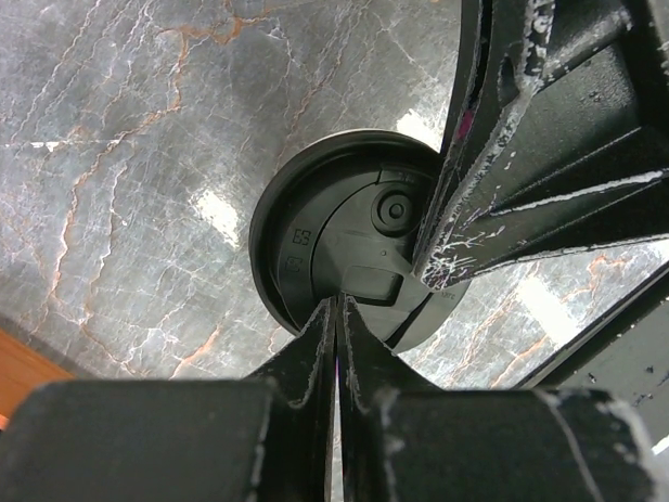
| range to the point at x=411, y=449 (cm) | 3.1 |
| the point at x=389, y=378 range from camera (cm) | 8.0 |
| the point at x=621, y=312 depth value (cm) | 30.5 |
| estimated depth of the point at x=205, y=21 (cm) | 21.3 |
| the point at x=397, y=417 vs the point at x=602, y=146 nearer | point at x=397, y=417 |
